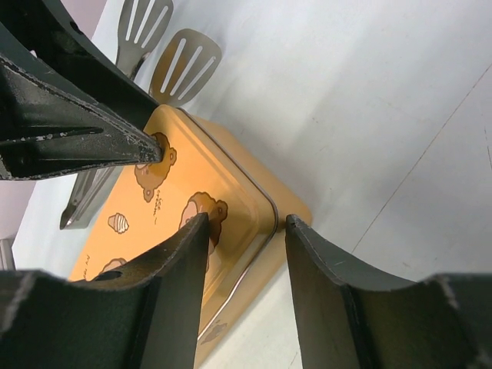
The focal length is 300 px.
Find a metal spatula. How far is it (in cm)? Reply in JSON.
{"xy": [188, 61], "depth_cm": 24.1}
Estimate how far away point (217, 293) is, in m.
0.148
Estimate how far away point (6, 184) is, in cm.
50.2
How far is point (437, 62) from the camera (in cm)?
14.4
